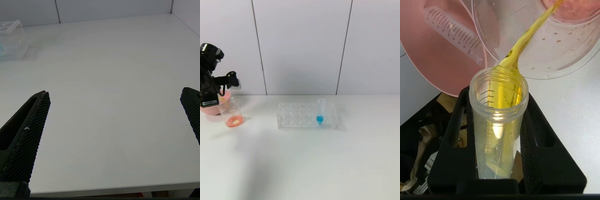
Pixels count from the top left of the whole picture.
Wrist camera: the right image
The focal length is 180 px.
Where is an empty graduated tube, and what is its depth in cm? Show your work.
Position in the image: (453, 30)
Edge pixels: (449, 42), (463, 25)
Size in the image = √((463 - 449)² + (42 - 25)²) = 22 px
Actual size ≈ 2.8 cm
Depth = focal length · actual size / size in the image = 180 · 2.8 / 22 = 22.9 cm
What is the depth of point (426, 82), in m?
0.65
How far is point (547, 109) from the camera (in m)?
0.28
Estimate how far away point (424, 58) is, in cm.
27.5
